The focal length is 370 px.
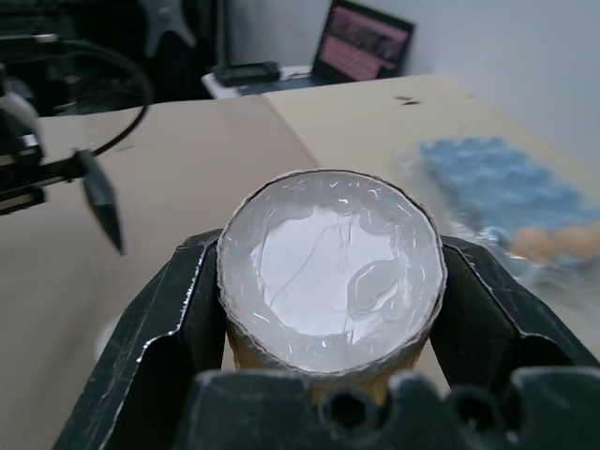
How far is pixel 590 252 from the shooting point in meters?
0.392

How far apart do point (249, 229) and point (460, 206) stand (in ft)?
1.288

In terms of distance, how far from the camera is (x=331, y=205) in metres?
0.093

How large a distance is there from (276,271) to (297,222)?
0.014 meters

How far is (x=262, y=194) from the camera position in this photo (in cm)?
9.1

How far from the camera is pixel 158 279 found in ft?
0.231

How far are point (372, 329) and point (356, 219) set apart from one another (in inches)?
1.08

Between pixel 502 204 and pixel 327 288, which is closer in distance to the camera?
pixel 327 288

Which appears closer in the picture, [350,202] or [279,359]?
[279,359]

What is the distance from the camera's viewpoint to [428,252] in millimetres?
80

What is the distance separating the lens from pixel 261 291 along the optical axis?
8.0 cm

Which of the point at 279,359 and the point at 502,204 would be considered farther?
the point at 502,204

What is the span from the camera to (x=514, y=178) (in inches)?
18.67

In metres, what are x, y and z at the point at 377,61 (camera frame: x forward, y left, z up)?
(0.878, -0.197, 0.391)

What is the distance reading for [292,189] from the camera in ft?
0.306

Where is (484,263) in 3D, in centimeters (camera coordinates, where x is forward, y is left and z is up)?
(7.4, -3.8, -0.8)

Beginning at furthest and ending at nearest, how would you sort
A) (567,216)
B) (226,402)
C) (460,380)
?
(567,216) > (460,380) > (226,402)

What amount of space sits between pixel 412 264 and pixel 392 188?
0.067 feet

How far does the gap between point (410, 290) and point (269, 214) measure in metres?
0.037

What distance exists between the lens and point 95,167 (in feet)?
0.796

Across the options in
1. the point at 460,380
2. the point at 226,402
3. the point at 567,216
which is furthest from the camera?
the point at 567,216

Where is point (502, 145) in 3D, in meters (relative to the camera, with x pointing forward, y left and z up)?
(0.547, -0.311, 0.118)
